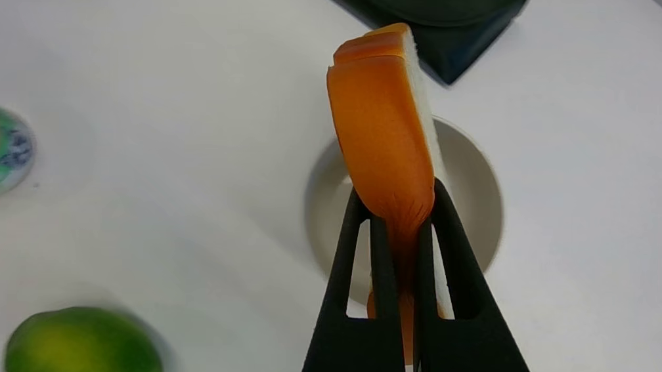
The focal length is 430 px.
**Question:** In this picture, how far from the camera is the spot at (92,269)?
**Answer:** 11.4 in.

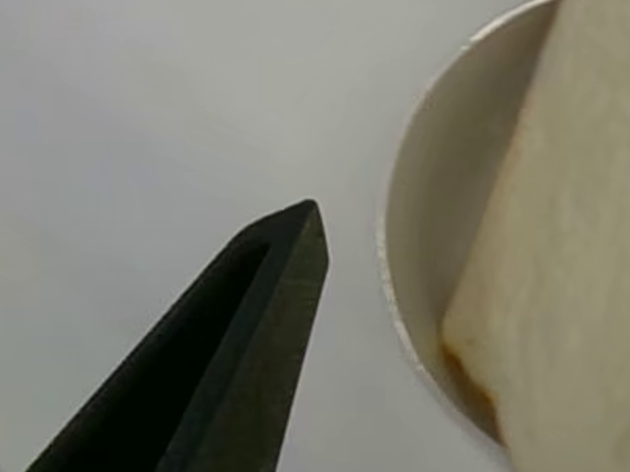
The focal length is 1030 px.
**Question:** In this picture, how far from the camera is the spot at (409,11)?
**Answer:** 12.3 in.

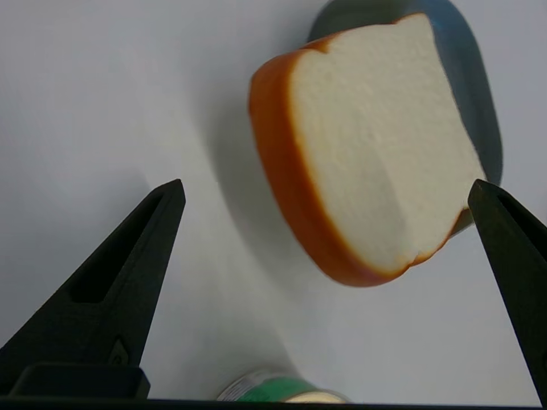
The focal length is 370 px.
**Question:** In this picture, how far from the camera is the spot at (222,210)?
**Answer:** 6.9 in.

